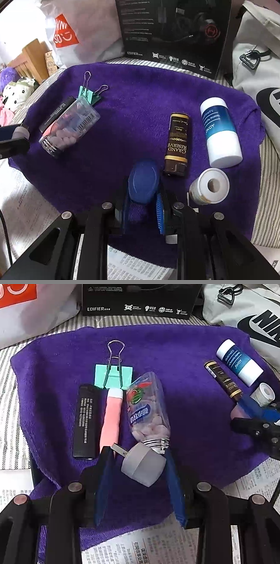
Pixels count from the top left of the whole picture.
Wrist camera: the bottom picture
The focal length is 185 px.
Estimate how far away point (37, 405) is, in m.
0.150
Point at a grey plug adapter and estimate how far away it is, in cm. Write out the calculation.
Position in the image: (143, 463)
Edges: (126, 475), (145, 445)
Apparent size = √((145 − 126)² + (475 − 445)²) = 36 px
Physical size ≈ 2.1 cm
Distance = focal length × physical size ÷ apparent size = 185 × 2.1 ÷ 36 = 10.8 cm
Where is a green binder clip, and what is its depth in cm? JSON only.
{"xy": [113, 374], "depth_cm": 19.7}
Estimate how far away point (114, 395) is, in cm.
18.7
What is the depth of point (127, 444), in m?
0.173
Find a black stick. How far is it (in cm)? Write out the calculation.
Position in the image: (84, 420)
Edges: (75, 420), (101, 424)
Apparent size = √((101 − 75)² + (424 − 420)²) = 26 px
Physical size ≈ 2.5 cm
Distance = focal length × physical size ÷ apparent size = 185 × 2.5 ÷ 26 = 17.8 cm
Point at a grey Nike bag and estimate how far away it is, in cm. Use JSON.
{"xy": [271, 328], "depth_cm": 25.4}
